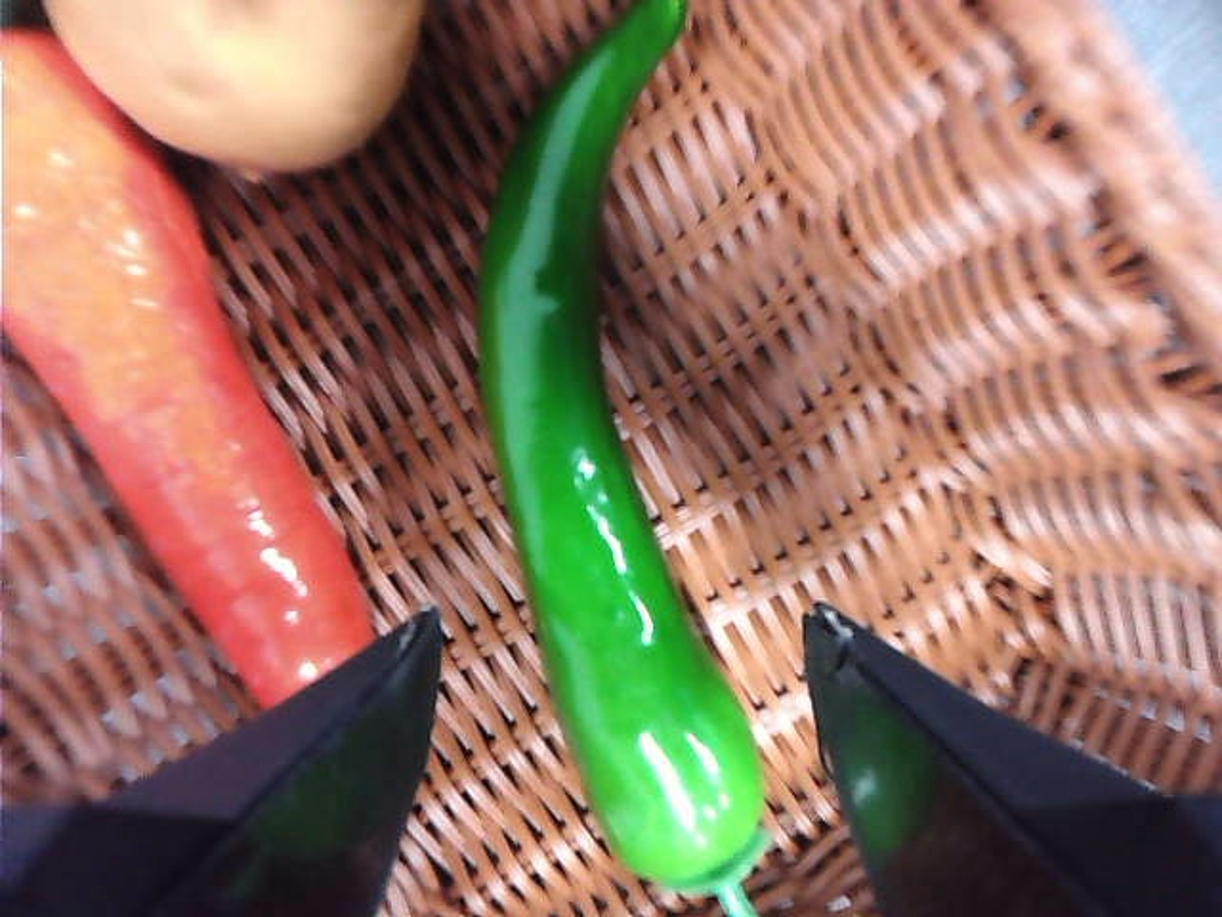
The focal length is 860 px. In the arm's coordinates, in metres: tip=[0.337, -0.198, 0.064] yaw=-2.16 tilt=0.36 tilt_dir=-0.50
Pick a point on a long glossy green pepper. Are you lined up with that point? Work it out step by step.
Long glossy green pepper: at (583, 514)
Going straight down, the gripper lands at: (627, 618)
Gap right in the picture ≈ -0.007 m
Gap up in the picture ≈ 0.018 m
Picture right, in the arm's axes = (cos(yaw), sin(yaw)) = (cos(-2.16), sin(-2.16)) = (-0.556, -0.831)
Picture up, in the arm's axes = (-sin(yaw), cos(yaw)) = (0.831, -0.556)
Move = gap right × picture right + gap up × picture up = -0.007 × (-0.556, -0.831) + 0.018 × (0.831, -0.556) = (0.019, -0.004) m
New position = tip + move = (0.337, -0.198) + (0.019, -0.004) = (0.356, -0.202) m
Distance to move = √(0.019² + (-0.004)²) = 0.019 m
Lined up (within 0.02 m)? 0.019 < 0.02, so yes
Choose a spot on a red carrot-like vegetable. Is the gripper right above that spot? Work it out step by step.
Red carrot-like vegetable: at (163, 402)
Going straight down, the gripper lands at: (627, 618)
Gap right in the picture ≈ -0.075 m
Gap up in the picture ≈ 0.037 m
Picture right, in the arm's axes = (cos(yaw), sin(yaw)) = (cos(-2.16), sin(-2.16)) = (-0.556, -0.831)
Picture up, in the arm's axes = (-sin(yaw), cos(yaw)) = (0.831, -0.556)
Move = gap right × picture right + gap up × picture up = -0.075 × (-0.556, -0.831) + 0.037 × (0.831, -0.556) = (0.072, 0.042) m
New position = tip + move = (0.337, -0.198) + (0.072, 0.042) = (0.409, -0.156) m
Distance to move = √(0.072² + 0.042²) = 0.083 m
Lined up (within 0.02 m)? 0.083 ≥ 0.02, so no
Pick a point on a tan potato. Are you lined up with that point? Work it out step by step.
Tan potato: at (241, 67)
Going straight down, the gripper lands at: (627, 618)
Gap right in the picture ≈ -0.053 m
Gap up in the picture ≈ 0.083 m
Picture right, in the arm's axes = (cos(yaw), sin(yaw)) = (cos(-2.16), sin(-2.16)) = (-0.556, -0.831)
Picture up, in the arm's axes = (-sin(yaw), cos(yaw)) = (0.831, -0.556)
Move = gap right × picture right + gap up × picture up = -0.053 × (-0.556, -0.831) + 0.083 × (0.831, -0.556) = (0.098, -0.002) m
New position = tip + move = (0.337, -0.198) + (0.098, -0.002) = (0.435, -0.200) m
Distance to move = √(0.098² + (-0.002)²) = 0.098 m
Lined up (within 0.02 m)? 0.098 ≥ 0.02, so no
